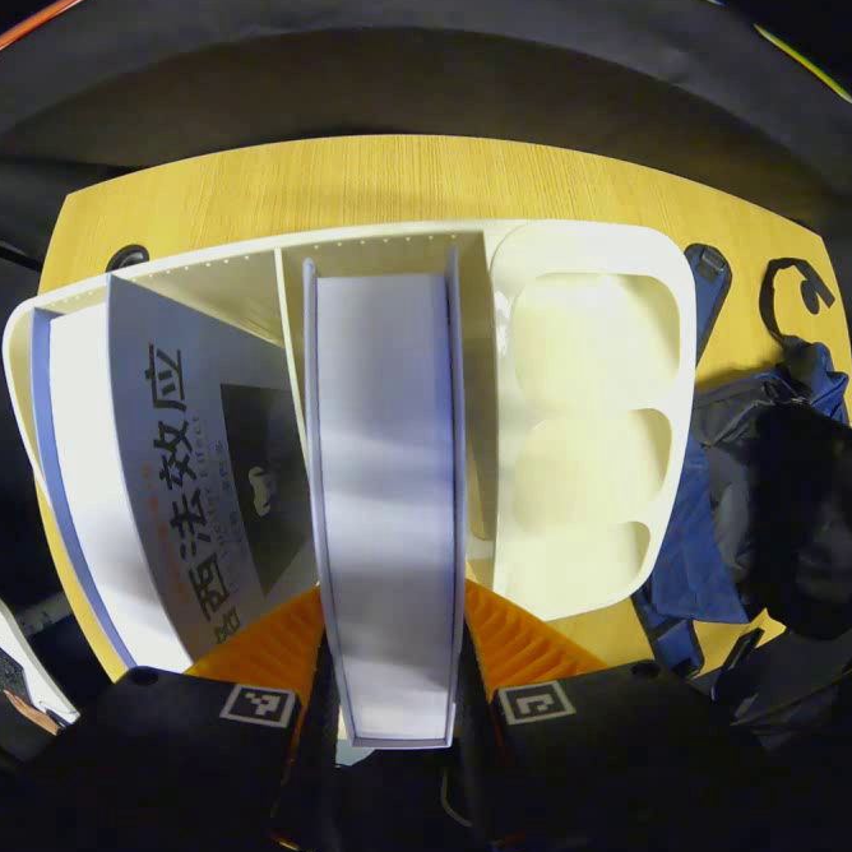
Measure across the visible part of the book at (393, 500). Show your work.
Actual size ~ 3.9 cm
Edges: (312, 504), (464, 498)
Apparent size = sqrt((464 - 312)**2 + (504 - 498)**2) = 152 px
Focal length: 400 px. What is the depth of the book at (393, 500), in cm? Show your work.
Depth = focal length * actual size / apparent size = 400 * 3.9 / 152 = 10.3 cm
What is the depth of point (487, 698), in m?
0.07
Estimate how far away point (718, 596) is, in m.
0.31
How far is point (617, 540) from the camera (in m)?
0.19
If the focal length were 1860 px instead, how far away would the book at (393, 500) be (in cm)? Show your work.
Depth = focal length * actual size / apparent size = 1860 * 3.9 / 152 = 47.7 cm
